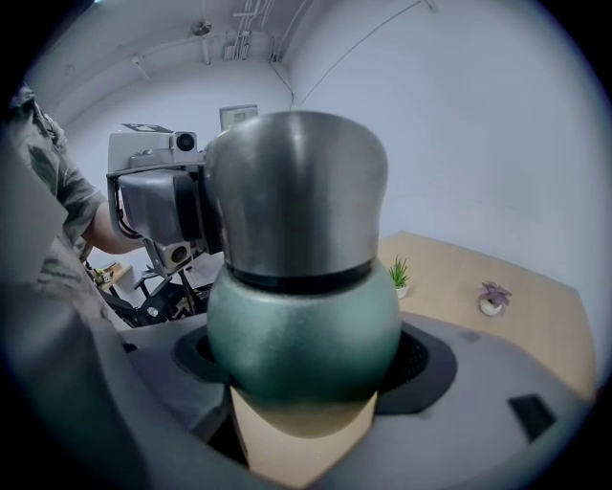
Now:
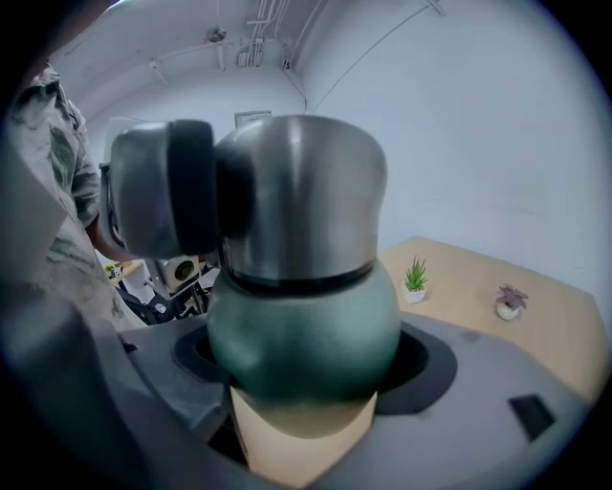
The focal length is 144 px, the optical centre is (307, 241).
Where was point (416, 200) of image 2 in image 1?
[402, 196]
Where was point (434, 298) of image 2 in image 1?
[417, 294]
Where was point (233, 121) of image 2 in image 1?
[219, 116]
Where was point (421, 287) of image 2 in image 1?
[403, 284]
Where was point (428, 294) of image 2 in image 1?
[411, 290]
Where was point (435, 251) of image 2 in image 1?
[420, 246]
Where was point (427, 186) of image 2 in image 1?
[413, 182]
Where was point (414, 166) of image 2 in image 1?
[400, 162]
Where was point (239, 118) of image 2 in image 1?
[224, 113]
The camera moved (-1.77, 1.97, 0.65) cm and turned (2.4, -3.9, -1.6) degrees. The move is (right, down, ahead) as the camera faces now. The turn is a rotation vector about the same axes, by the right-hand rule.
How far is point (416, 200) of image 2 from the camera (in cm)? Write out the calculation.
Match in image 1: (402, 196)
Lens distortion: too large to triangulate
Depth ≈ 76.3 cm
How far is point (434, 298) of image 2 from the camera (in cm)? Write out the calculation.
Match in image 1: (417, 294)
Lens distortion: too large to triangulate
Depth ≈ 32.9 cm
